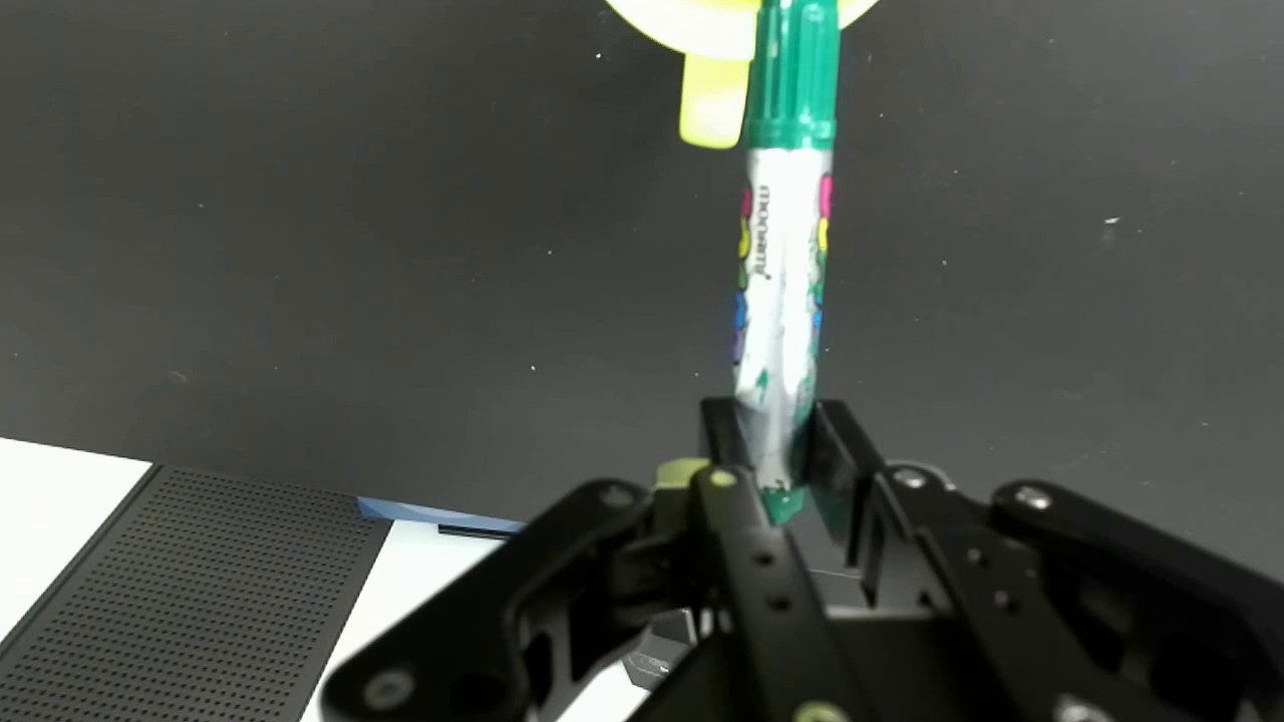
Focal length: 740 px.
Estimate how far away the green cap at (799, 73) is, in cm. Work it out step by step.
Physical span ≈ 1.8 cm
Endpoints: (750, 72), (837, 75)
Apparent span = √((837 − 750)² + (75 − 72)²) = 87 px
Distance = focal length × physical span ÷ apparent span = 740 × 1.8 ÷ 87 = 15.3 cm
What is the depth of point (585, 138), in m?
0.30
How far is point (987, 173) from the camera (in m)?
0.29
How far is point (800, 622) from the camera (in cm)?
8.6
